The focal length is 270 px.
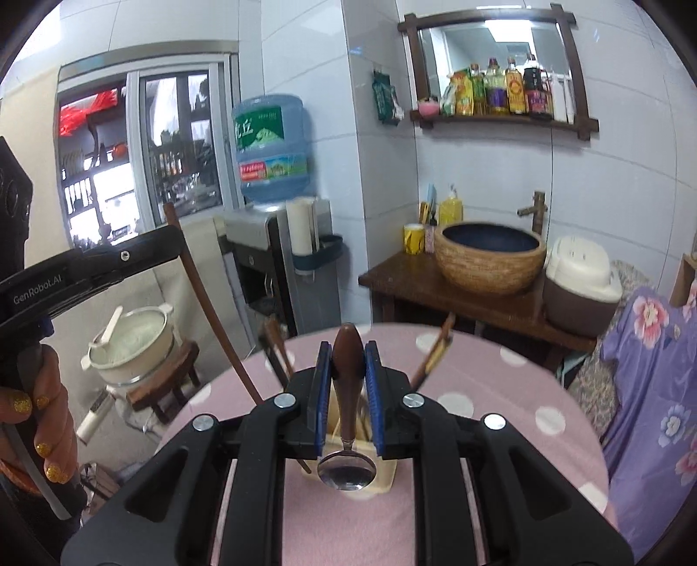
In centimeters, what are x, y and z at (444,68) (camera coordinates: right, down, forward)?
(40.9, -89.3, 79.9)

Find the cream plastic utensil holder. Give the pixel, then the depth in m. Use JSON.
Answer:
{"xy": [387, 479], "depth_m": 0.272}

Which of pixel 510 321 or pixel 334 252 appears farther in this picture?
pixel 334 252

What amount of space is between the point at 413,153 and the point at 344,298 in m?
0.70

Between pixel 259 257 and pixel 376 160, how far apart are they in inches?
21.04

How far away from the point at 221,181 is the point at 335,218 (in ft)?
1.69

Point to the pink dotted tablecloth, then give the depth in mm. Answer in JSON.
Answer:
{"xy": [501, 392], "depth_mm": 411}

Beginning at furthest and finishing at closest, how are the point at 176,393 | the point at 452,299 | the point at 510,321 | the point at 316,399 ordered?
the point at 452,299, the point at 510,321, the point at 176,393, the point at 316,399

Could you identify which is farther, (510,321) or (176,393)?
(510,321)

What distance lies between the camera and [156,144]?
775 mm

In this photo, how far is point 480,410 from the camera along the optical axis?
0.39 metres

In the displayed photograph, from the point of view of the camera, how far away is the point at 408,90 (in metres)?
0.93

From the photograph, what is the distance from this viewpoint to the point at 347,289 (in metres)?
1.10

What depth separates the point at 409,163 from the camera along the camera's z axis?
3.419 ft

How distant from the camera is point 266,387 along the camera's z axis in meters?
0.50

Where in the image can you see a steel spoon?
[347, 457]

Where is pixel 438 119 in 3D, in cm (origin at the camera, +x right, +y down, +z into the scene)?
(36.5, -64.6, 88.2)

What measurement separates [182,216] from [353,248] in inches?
28.44

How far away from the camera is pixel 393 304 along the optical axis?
0.91 metres

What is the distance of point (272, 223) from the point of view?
0.81 meters
